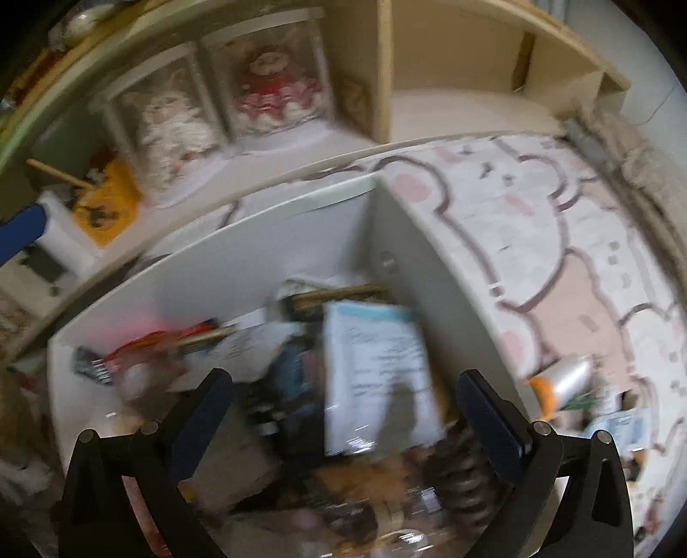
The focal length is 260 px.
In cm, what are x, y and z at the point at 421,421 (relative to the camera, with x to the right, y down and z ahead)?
(4.3, 7.2, 13.6)

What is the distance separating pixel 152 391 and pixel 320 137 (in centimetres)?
37.6

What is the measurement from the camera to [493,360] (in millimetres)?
120

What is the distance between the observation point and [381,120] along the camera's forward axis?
29.3 centimetres

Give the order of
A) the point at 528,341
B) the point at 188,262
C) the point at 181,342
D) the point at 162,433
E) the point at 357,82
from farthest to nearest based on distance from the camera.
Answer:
the point at 357,82
the point at 528,341
the point at 181,342
the point at 188,262
the point at 162,433

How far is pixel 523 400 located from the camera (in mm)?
102

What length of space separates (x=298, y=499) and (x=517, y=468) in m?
0.13

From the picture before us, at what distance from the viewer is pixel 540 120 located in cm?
40.8

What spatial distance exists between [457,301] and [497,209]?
0.811 ft

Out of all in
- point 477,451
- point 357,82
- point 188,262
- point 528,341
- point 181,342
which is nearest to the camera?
point 477,451

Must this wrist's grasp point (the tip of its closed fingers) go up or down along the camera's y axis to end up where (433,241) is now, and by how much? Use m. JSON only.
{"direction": "up", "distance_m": 0.067}

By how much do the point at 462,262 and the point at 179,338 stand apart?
29.3 cm

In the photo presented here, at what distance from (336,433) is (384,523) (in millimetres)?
61

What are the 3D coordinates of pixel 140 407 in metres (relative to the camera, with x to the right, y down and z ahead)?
(-0.142, 0.077, 0.130)

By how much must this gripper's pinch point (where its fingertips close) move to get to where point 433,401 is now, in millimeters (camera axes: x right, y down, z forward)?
(52, 28, 17)

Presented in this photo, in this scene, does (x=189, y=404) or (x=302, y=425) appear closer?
(x=189, y=404)

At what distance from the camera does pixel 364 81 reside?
0.26 m

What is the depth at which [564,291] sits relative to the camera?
253 mm

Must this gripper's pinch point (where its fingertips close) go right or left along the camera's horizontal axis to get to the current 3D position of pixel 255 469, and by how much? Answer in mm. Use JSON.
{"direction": "left", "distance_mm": 55}

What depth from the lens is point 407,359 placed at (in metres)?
0.16

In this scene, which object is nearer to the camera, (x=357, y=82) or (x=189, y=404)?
(x=189, y=404)

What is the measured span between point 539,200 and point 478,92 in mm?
409

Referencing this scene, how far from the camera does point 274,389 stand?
0.493ft

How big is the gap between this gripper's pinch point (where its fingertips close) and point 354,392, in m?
0.02

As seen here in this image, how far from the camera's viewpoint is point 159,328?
0.607 ft

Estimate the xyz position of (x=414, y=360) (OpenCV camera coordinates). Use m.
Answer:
(0.043, 0.040, 0.158)

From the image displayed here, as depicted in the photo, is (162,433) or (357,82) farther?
(357,82)
